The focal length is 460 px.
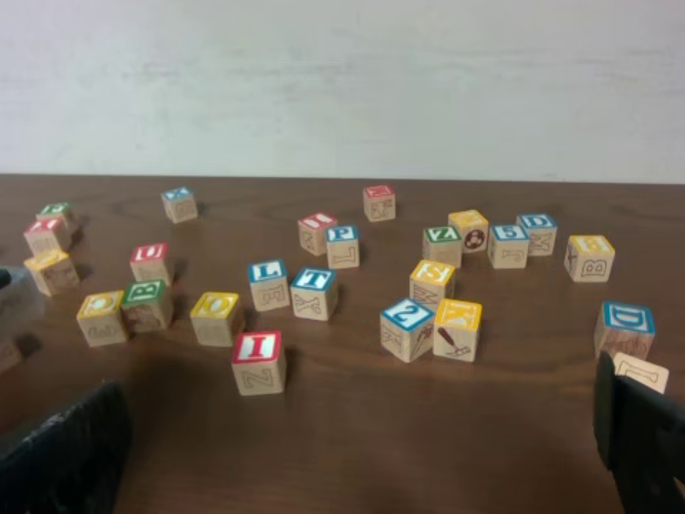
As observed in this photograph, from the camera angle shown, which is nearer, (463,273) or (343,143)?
(463,273)

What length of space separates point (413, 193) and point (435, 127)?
0.283 feet

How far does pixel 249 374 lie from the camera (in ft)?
1.01

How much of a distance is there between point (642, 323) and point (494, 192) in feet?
0.92

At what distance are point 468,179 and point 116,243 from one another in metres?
0.43

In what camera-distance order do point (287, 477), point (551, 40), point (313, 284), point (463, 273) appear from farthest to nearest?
point (551, 40)
point (463, 273)
point (313, 284)
point (287, 477)

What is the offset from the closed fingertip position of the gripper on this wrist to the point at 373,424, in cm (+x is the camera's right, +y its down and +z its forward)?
(1.6, 7.1, 19.5)

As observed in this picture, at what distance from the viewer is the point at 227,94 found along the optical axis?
0.60 m

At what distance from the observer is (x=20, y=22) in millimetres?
608

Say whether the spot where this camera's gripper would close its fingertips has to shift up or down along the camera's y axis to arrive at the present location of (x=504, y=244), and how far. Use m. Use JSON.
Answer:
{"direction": "up", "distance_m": 0.045}

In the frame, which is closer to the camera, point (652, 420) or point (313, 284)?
point (652, 420)

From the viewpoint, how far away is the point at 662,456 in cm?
7.5

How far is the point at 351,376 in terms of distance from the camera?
326 mm

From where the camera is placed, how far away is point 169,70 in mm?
601

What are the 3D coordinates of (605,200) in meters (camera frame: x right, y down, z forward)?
(0.305, -0.065, 0.522)

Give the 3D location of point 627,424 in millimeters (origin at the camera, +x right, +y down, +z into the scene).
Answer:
(53, 31, 84)

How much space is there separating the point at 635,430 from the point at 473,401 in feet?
0.75

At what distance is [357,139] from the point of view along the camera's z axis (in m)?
0.60

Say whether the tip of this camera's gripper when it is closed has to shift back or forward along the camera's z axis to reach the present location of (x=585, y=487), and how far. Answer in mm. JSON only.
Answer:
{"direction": "forward", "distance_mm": 149}

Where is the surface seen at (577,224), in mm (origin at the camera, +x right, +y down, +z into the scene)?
(250, -34, 481)

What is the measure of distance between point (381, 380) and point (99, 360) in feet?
0.71

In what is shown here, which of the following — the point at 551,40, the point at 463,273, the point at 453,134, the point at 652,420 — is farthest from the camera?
the point at 453,134

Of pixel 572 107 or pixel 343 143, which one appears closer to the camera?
pixel 572 107

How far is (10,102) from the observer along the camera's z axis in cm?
67.3

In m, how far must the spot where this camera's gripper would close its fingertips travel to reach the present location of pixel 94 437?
0.05

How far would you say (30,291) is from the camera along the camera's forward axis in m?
0.22

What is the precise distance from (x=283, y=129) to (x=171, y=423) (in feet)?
1.35
